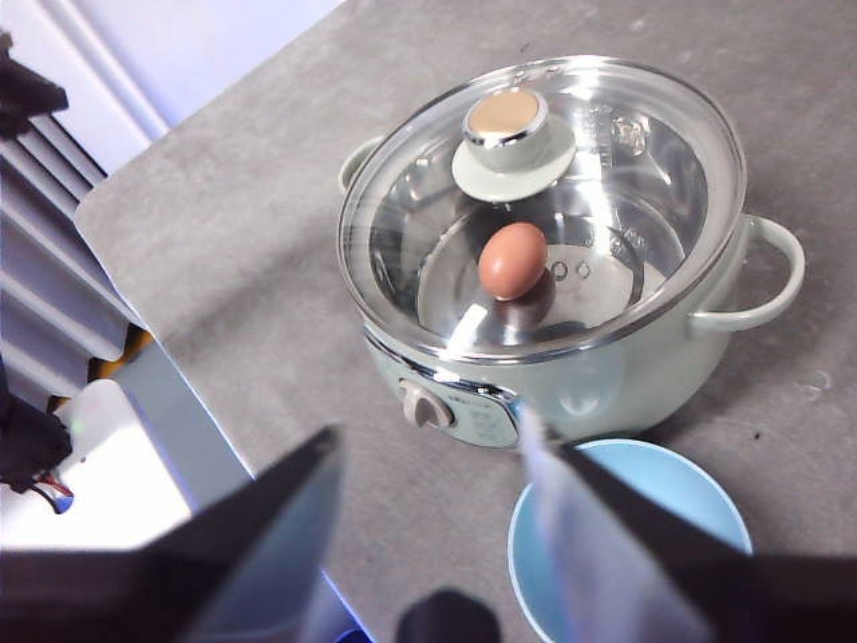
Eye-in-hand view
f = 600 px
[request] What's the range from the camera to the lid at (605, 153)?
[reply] ~41.0cm
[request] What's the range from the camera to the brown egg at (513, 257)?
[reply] ~40.1cm
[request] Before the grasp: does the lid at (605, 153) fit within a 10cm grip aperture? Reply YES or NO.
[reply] NO
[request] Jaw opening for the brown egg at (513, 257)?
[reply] ~4.2cm
